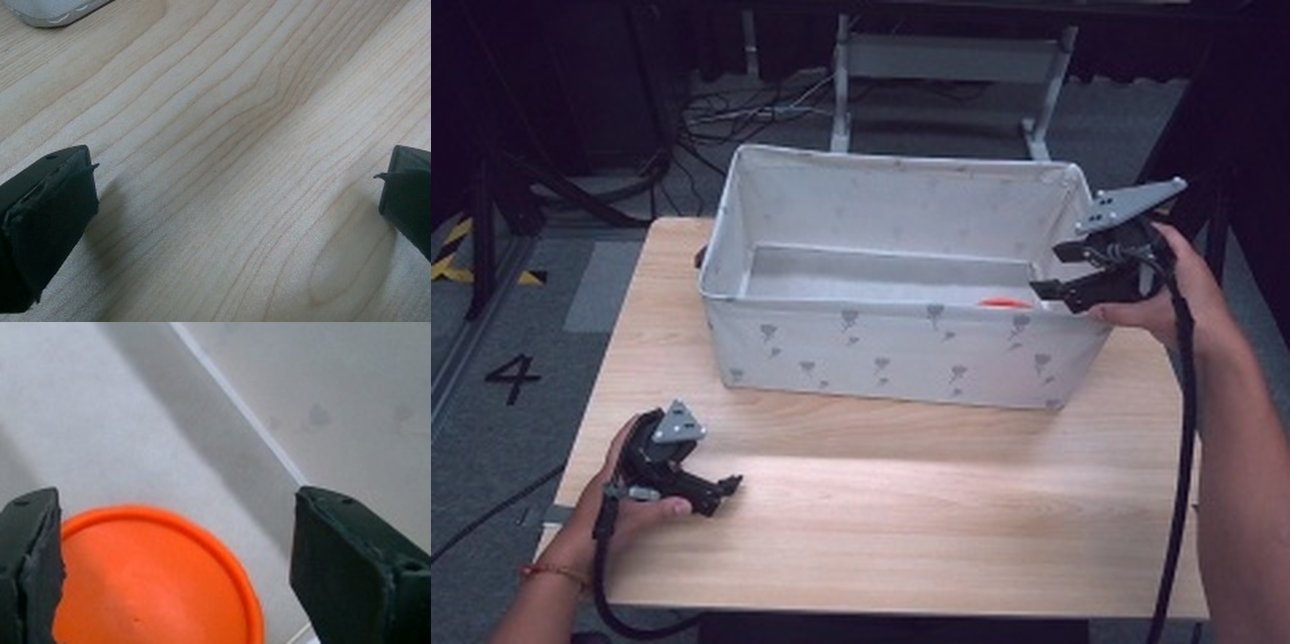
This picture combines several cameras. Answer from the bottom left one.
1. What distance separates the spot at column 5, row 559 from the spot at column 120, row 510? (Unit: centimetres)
Around 20.3 centimetres.
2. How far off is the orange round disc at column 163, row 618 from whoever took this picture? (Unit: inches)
Approximately 10.1 inches.
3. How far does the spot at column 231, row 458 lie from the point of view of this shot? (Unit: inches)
The spot at column 231, row 458 sits about 15.2 inches away.
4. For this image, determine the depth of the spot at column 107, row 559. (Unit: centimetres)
Depth: 26.0 centimetres.
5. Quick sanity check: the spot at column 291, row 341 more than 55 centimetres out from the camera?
No.
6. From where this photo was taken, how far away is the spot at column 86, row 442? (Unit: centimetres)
Maybe 34.5 centimetres.
